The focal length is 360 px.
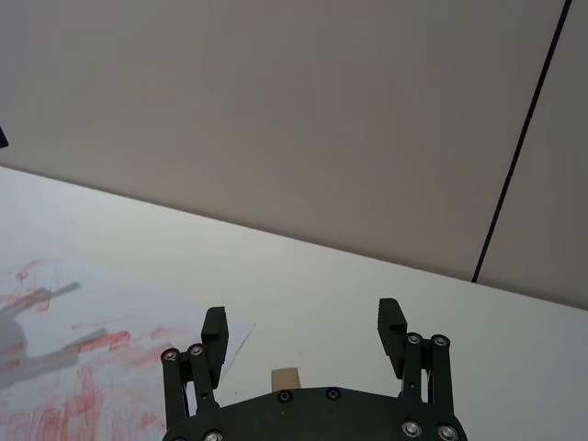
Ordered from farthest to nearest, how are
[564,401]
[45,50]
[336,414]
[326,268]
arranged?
[45,50], [326,268], [564,401], [336,414]

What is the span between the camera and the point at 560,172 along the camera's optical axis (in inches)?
12.34

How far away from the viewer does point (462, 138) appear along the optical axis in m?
0.335

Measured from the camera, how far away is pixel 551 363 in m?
0.309

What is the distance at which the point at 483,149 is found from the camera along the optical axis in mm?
332

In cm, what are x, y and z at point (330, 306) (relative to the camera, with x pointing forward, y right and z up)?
(36.7, 3.8, -8.7)

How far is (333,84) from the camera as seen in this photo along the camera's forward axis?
1.179ft

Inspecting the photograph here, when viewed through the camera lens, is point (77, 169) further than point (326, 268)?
Yes

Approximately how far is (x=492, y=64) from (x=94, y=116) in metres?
0.500

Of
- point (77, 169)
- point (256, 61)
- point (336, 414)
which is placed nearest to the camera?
point (336, 414)

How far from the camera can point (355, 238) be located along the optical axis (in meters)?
0.437

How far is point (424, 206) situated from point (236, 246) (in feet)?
0.746

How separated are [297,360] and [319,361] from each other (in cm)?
1.9

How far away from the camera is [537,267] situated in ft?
1.190

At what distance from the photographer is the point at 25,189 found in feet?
1.872

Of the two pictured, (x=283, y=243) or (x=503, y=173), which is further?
(x=283, y=243)

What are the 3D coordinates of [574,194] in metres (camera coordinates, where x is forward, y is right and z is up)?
(0.317, 0.249, 0.024)

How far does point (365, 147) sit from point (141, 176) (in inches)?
13.36

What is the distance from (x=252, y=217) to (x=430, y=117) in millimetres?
254

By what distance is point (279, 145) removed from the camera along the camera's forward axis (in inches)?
16.47

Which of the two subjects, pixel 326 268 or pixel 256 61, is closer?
pixel 256 61

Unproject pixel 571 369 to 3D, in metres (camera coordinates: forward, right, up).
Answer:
(0.304, 0.235, -0.126)

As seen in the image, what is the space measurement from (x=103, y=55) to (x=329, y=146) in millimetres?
317
